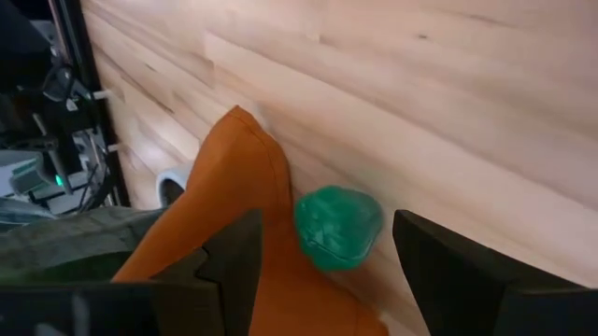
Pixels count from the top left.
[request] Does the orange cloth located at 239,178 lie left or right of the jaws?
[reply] Left
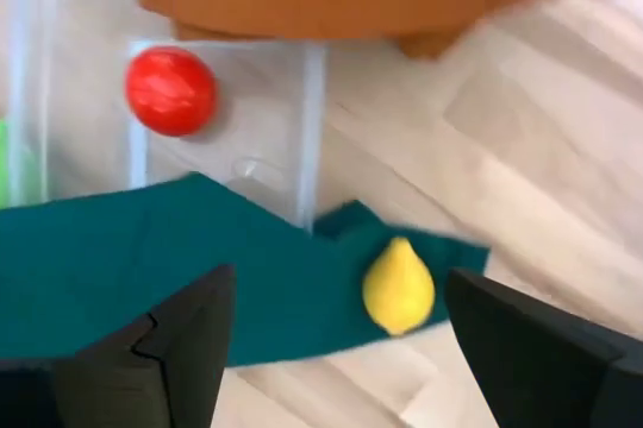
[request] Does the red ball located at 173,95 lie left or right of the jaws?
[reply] Left
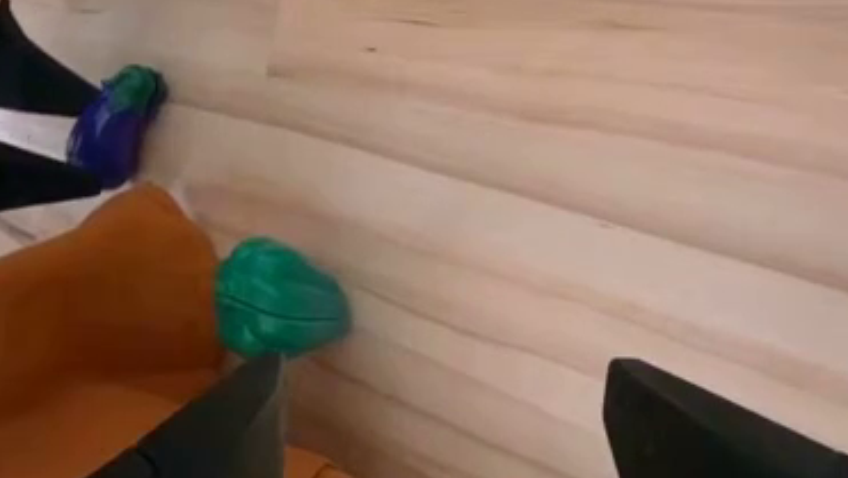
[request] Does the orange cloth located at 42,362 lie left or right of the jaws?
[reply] Left
